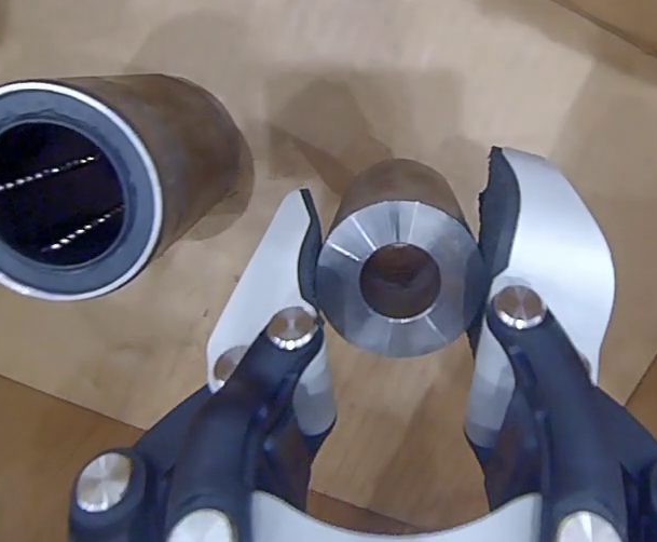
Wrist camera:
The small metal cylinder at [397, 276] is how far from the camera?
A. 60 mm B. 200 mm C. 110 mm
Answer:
C. 110 mm
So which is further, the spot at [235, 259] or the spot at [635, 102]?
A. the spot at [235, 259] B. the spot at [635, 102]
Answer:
A. the spot at [235, 259]
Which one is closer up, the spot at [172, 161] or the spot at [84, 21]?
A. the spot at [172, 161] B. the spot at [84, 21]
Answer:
A. the spot at [172, 161]
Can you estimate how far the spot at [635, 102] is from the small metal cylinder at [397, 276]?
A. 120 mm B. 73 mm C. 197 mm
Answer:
A. 120 mm
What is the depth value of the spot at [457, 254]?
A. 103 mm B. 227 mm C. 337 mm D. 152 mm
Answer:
A. 103 mm
